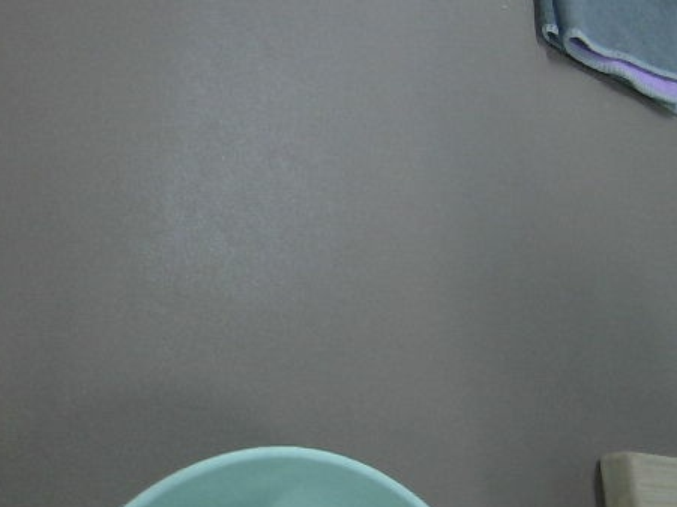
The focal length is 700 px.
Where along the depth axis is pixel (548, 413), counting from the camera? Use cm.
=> About 31.1 cm.
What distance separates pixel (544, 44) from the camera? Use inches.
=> Somewhere near 16.8 in.
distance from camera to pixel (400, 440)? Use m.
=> 0.269 m, roughly.
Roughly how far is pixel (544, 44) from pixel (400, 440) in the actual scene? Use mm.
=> Looks like 270 mm.
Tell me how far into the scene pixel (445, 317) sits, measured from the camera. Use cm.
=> Somewhere near 30.5 cm.
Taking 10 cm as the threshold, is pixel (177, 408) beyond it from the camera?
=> Yes.
